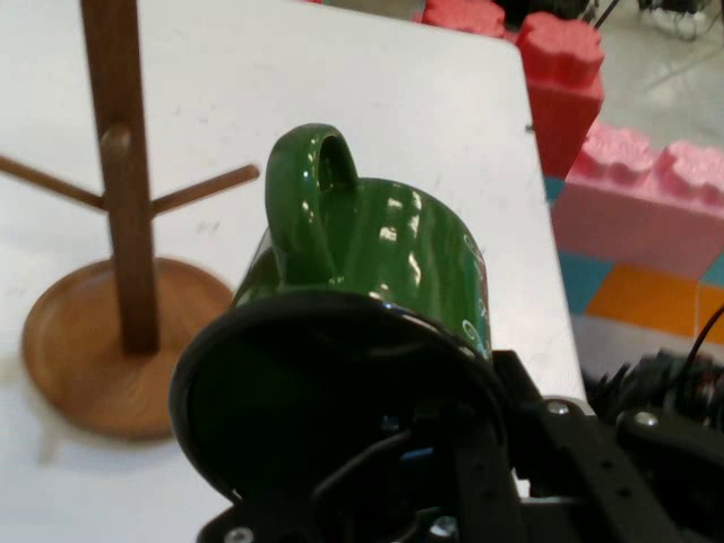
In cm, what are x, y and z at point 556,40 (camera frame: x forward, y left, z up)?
(101.6, -28.5, 34.1)

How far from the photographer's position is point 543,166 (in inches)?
44.14

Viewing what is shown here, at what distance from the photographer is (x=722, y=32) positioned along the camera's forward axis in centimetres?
256.5

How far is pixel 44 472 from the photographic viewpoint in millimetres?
410

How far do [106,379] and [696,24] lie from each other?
2687 mm

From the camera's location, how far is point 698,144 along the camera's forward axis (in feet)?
6.60

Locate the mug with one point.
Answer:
(375, 261)

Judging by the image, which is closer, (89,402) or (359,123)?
(89,402)

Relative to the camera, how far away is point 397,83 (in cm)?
78.0

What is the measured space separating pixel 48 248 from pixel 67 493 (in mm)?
208

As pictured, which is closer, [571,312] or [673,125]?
[571,312]

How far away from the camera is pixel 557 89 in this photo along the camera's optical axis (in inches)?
40.14

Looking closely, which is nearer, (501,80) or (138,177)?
(138,177)

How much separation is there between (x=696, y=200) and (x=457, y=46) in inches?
21.58

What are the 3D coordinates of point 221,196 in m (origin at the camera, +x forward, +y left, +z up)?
(0.605, 0.125, 0.067)

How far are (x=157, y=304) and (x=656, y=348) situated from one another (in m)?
1.18

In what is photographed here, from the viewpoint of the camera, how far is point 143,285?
16.16 inches

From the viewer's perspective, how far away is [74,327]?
1.544ft
